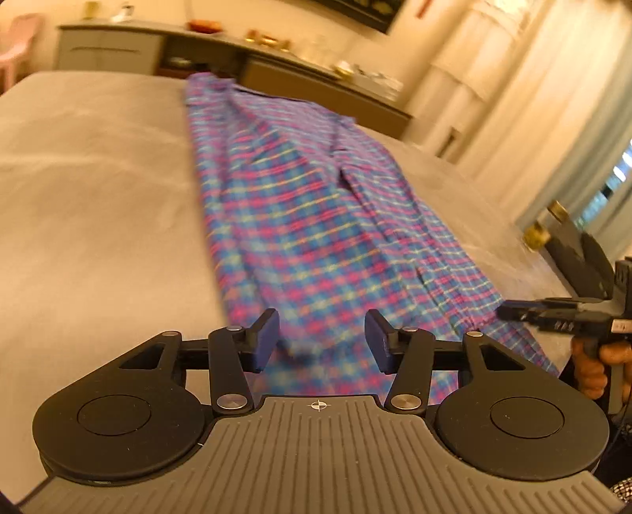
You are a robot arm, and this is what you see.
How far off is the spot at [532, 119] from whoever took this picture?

1.432 m.

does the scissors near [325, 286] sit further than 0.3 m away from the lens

The camera can't see the scissors from here.

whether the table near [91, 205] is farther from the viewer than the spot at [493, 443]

Yes.

